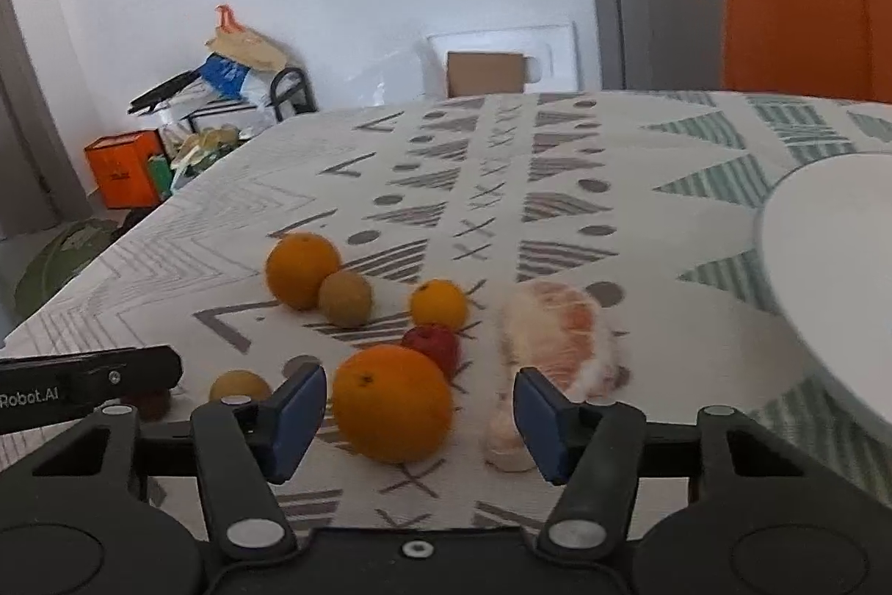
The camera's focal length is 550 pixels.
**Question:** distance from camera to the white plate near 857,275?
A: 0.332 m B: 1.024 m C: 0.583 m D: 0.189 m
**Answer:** D

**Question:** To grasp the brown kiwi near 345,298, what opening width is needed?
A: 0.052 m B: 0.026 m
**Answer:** B

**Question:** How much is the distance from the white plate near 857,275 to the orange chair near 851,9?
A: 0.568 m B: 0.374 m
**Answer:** A

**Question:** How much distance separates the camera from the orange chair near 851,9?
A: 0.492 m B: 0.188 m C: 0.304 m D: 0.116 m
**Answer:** A

